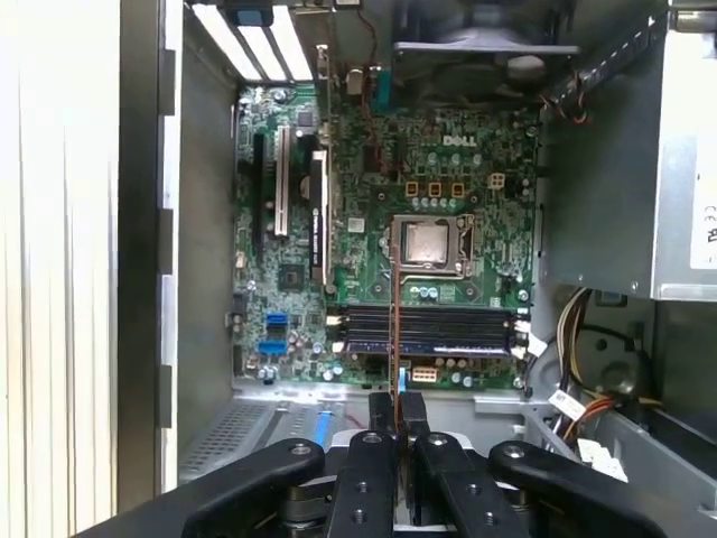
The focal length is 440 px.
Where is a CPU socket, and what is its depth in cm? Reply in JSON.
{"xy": [434, 243], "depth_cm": 35.6}
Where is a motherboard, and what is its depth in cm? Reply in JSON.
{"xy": [372, 206], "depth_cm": 36.1}
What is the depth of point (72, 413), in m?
0.392
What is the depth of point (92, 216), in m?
0.382
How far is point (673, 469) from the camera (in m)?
0.249
